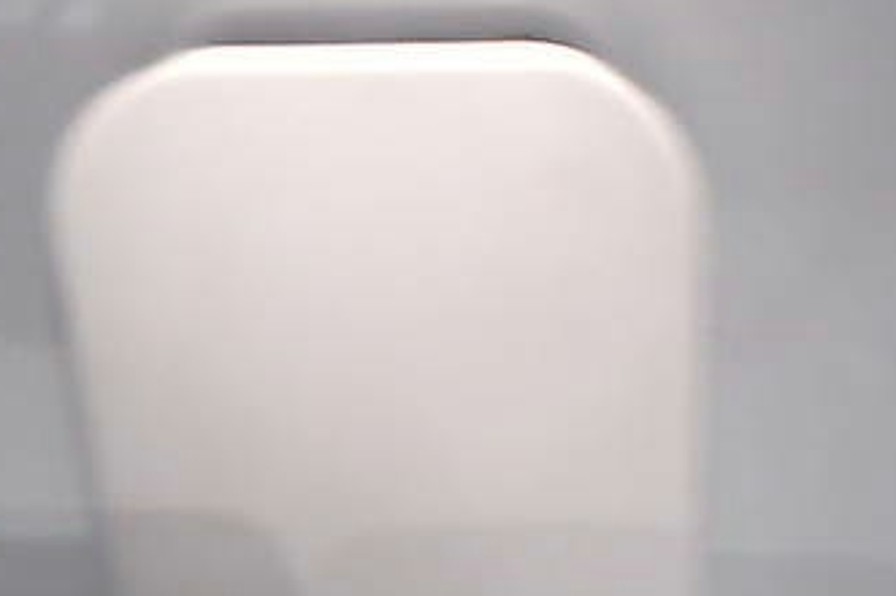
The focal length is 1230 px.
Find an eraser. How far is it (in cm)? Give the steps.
Pixel: (391, 521)
Edges: (107, 527), (697, 519)
Size in the image = sqrt((697 - 107)^2 + (527 - 519)^2) = 590 px
Physical size: about 6.3 cm
Depth = focal length * physical size / size in the image = 1230 * 6.3 / 590 = 13.1 cm
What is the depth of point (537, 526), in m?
0.133
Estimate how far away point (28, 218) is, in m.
0.143
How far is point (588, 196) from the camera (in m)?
0.119
